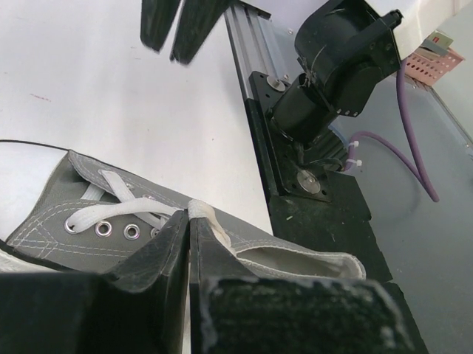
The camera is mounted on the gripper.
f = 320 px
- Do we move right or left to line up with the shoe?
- Left.
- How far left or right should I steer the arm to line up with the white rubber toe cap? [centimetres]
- Left by 10.5 centimeters.
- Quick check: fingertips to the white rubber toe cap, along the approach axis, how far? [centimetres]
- 2.9 centimeters.
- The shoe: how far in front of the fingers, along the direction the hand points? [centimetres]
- 1.3 centimeters.
